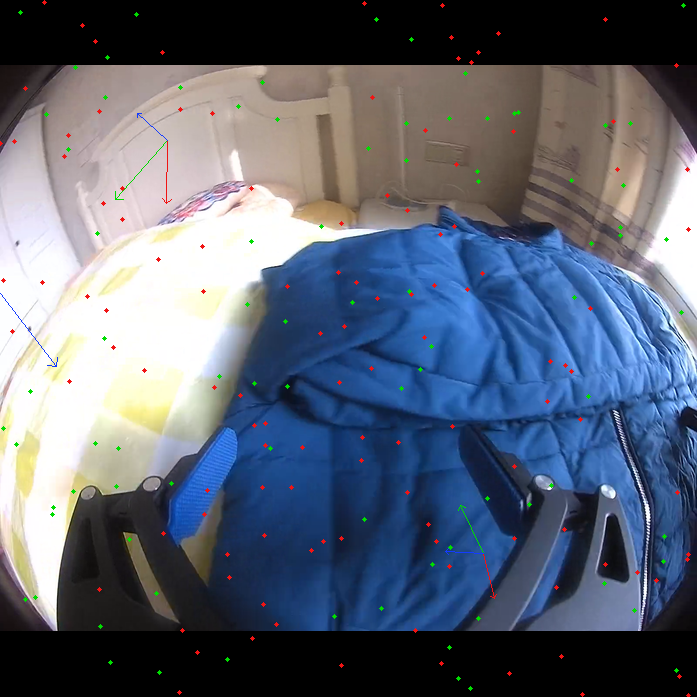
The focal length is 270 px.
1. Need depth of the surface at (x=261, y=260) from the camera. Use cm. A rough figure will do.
It's roughly 28 cm from the lens.
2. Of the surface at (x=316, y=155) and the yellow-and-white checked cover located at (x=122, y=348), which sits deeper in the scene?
The surface at (x=316, y=155), by depth.
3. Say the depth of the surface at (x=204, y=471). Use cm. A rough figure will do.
I'd estimate 8 cm.
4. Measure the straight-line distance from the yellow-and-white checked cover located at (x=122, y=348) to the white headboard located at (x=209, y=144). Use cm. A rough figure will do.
Approximately 104 cm.
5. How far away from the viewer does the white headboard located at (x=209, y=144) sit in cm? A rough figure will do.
About 71 cm.
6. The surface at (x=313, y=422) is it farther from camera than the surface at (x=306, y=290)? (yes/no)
No.
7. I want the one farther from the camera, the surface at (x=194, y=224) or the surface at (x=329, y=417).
The surface at (x=194, y=224) is deeper.
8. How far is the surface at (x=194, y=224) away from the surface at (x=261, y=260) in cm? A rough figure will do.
About 13 cm apart.
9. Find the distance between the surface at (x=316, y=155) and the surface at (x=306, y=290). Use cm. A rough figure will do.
Looks like 90 cm.
